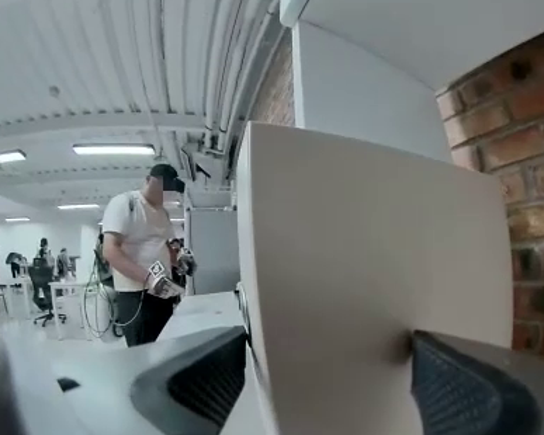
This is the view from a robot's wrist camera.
The distance from the box at x=364, y=319 to the spot at x=190, y=235 is 213.5 centimetres.
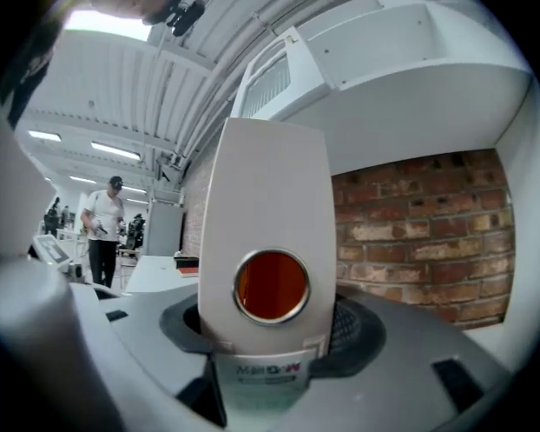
The distance from the spot at x=188, y=209 to the spot at x=192, y=209 is 25.9 centimetres.
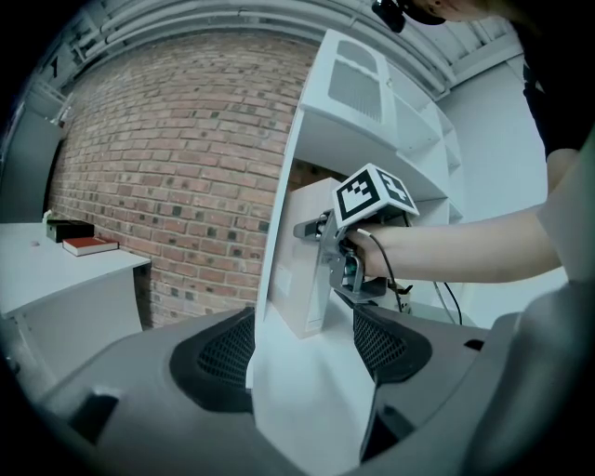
The distance from the spot at x=397, y=216 to the binder at x=302, y=264 is 19.7 centimetres.
